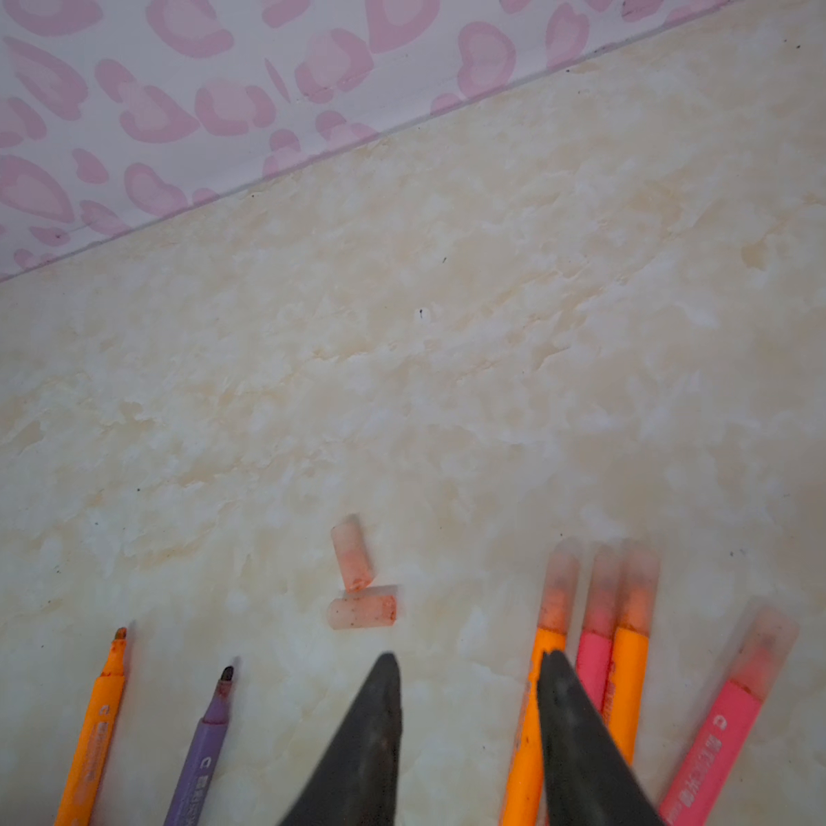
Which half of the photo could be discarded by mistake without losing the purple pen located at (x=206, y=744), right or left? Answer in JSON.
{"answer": "right"}
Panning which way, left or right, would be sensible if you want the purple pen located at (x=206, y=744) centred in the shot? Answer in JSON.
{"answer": "left"}
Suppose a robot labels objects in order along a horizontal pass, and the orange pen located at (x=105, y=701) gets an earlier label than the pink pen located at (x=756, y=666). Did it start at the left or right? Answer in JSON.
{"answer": "left"}
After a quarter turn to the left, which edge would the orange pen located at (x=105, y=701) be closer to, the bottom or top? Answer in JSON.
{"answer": "bottom"}
